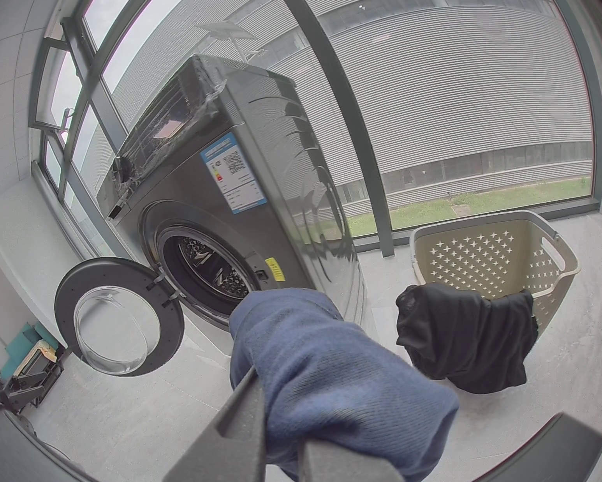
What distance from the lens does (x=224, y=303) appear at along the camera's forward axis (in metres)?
0.595

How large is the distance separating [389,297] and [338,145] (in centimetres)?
70.6

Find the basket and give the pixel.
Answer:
(494,257)

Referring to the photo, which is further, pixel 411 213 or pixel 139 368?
pixel 411 213

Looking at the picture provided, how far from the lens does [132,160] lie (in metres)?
0.301

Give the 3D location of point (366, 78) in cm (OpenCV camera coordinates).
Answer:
(29.8, -69.9, 73.0)

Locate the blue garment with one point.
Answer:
[338, 386]

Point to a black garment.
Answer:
(467, 335)

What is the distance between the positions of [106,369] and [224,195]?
703 millimetres

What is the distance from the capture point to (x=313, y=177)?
17.82 inches

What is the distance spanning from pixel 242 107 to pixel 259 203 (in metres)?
0.143

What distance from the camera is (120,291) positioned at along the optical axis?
0.452 meters

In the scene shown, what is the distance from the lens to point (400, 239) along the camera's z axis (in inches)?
39.82

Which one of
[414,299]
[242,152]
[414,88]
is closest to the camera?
[242,152]

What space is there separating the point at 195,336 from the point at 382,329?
3.231 feet

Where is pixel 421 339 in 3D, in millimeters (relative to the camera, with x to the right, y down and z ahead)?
(230, 178, 326)

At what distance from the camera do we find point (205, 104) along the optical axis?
0.210 meters

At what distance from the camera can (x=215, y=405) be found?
593 mm

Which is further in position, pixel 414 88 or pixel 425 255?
pixel 414 88

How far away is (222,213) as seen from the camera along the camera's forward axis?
0.318 metres
